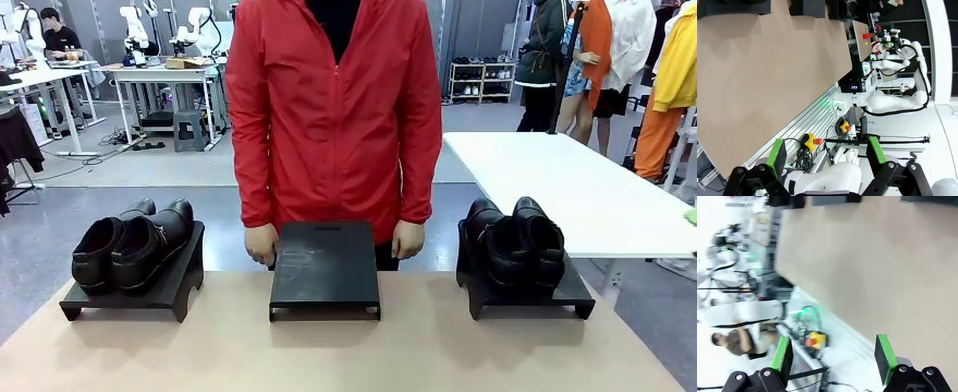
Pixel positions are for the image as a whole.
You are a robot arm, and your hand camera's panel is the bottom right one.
Where along the depth axis is the tan table at (892, 260), counting from the camera? Reply in plain English. -> The camera's distance to the tan table at (892, 260) comes out to 45.4 centimeters.
Say the depth of point (771, 306). Reply in plain English. -> From the lens, point (771, 306) is about 102.9 centimeters away.
depth from camera for point (878, 240)
Reply in plain English. -> The depth of point (878, 240) is 49.0 centimeters.
how far away is the tan table at (892, 260) from point (878, 240)
Reply in plain English. -> The distance of point (878, 240) from the tan table at (892, 260) is about 7.8 centimeters.
Of the two, point (814, 351) and point (890, 243), which one is farther back? Reply in plain English. -> Looking at point (814, 351) and point (890, 243), the one further back is point (814, 351).
Give me the depth of point (801, 226). Reply in plain English. -> Point (801, 226) is at a depth of 87.2 centimeters.
Check if point (698, 230) is closer to camera than point (897, 378). -> no
